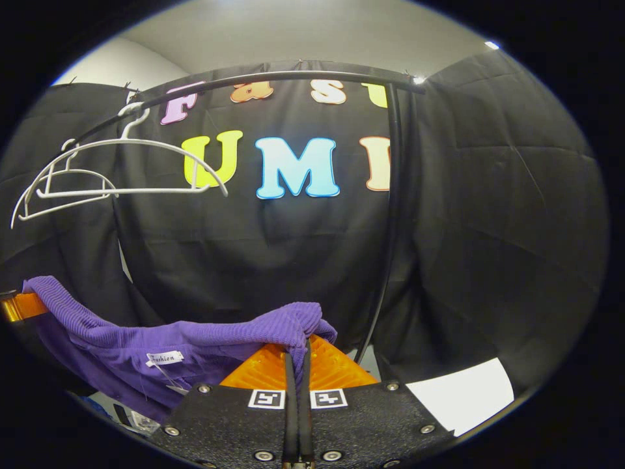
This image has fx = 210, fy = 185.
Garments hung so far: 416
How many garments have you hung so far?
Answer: I have hung 416 garments so far.
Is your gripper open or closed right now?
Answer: Closed, or nearly so
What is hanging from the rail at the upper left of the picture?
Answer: White clothes hangers
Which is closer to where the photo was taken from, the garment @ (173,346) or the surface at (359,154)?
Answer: The garment @ (173,346).
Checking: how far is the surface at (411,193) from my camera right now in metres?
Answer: Around 0.879 m.
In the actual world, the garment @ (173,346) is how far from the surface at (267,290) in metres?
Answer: Around 0.726 m.
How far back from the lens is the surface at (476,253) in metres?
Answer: Around 0.563 m.
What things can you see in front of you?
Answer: I can see a purple garment, white hangers on a dark rail, colorful letters, black curtains and gripper fingers with orange tips.
